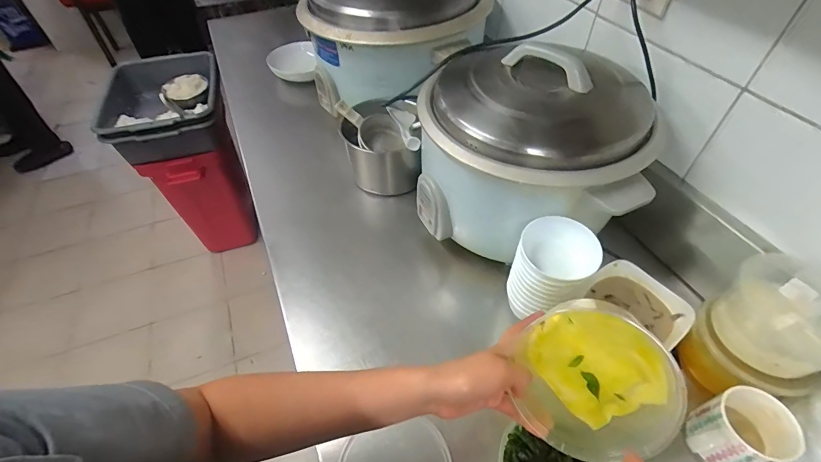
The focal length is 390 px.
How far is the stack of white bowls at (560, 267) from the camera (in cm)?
56.0
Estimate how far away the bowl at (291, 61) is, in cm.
115.8
